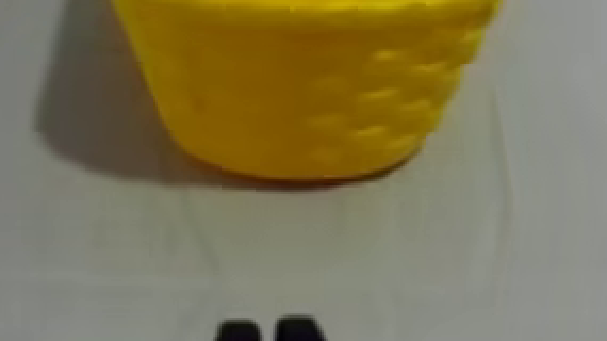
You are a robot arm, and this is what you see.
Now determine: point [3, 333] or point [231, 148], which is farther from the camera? point [231, 148]
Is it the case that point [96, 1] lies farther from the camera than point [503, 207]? yes
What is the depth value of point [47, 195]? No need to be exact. approximately 41 centimeters
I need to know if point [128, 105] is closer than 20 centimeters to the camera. no
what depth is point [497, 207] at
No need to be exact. approximately 43 centimeters
